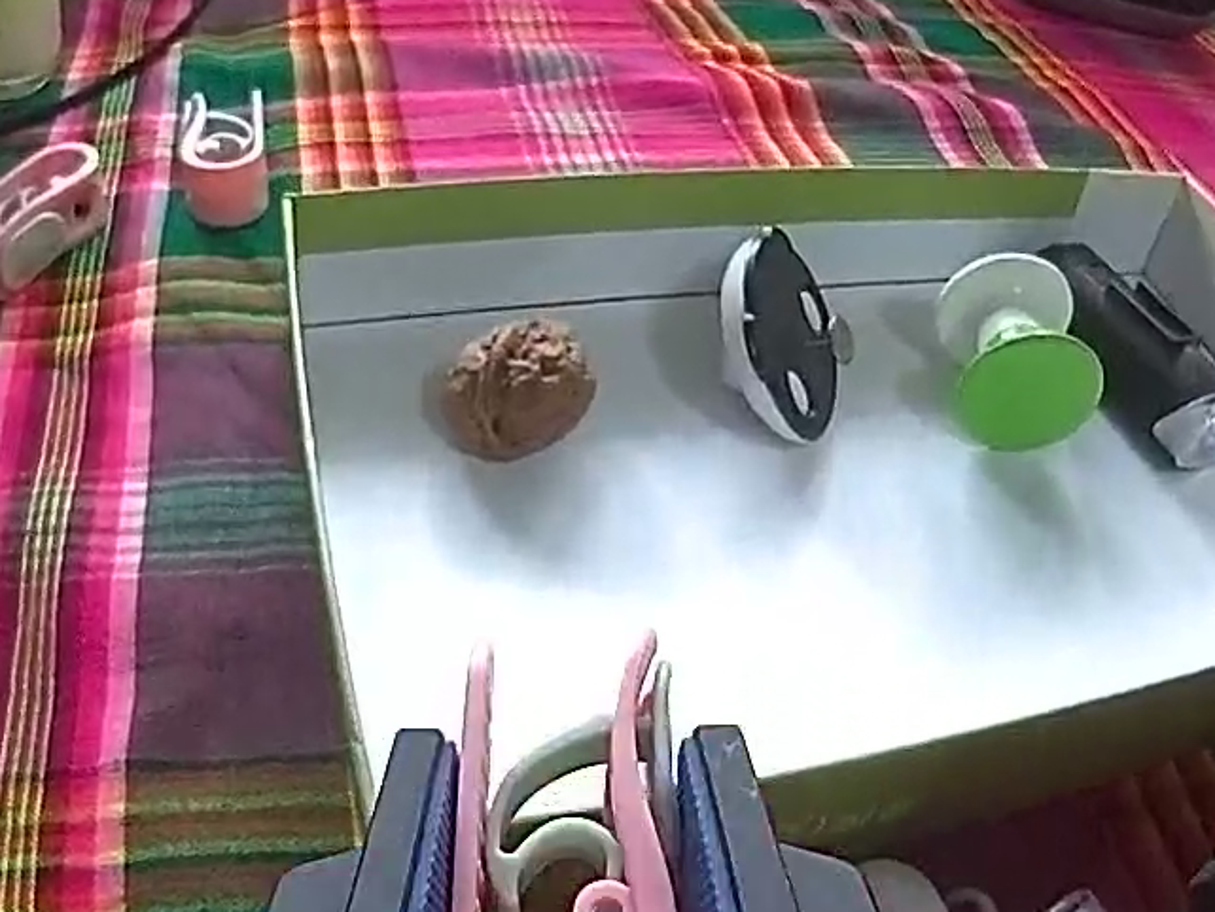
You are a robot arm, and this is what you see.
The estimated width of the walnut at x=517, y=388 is 1.1 inches.
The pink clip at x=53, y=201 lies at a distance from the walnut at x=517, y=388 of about 5.2 inches.
